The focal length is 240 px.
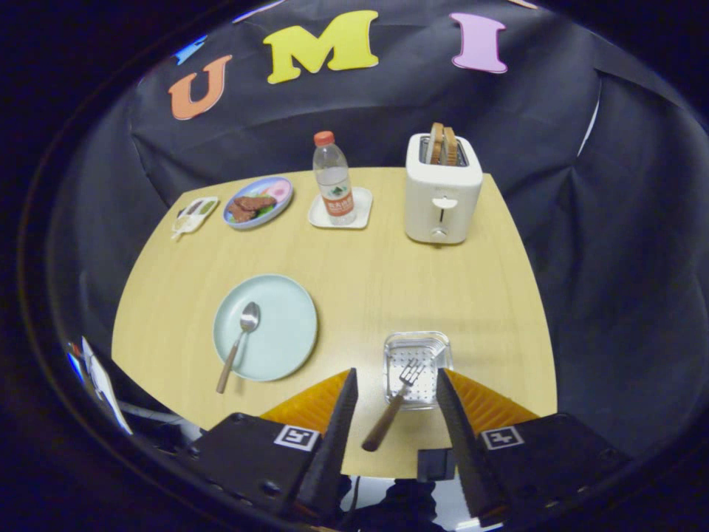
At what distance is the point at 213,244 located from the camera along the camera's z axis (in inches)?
21.29

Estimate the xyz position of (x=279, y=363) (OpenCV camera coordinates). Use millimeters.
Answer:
(-127, 174, 337)

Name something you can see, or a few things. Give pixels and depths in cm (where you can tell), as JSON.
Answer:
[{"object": "water bottle", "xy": [333, 177]}, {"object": "spoon", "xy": [249, 318], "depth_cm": 38.6}, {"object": "fork", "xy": [394, 403]}, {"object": "pale green plate", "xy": [283, 332], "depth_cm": 37.0}, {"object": "white toaster", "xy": [442, 199], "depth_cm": 33.1}, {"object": "wire cutlery holder", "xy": [431, 347]}]

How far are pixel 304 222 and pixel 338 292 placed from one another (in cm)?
22.8

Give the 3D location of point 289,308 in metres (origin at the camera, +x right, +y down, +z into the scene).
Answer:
(-0.115, 0.082, 0.396)

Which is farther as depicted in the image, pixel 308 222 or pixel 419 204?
pixel 308 222

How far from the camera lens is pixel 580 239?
1.659 feet

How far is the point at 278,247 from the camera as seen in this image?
49.8 centimetres

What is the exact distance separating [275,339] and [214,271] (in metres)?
0.259

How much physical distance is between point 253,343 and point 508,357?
418 millimetres

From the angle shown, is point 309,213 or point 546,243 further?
point 546,243

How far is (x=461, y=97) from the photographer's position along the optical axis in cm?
46.3

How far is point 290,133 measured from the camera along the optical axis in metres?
0.650

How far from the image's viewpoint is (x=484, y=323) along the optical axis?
0.328 meters

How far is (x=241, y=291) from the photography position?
1.379 feet

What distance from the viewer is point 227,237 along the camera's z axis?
0.548 m

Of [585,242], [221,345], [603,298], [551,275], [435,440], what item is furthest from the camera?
[551,275]

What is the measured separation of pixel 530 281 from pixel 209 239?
2.511 ft
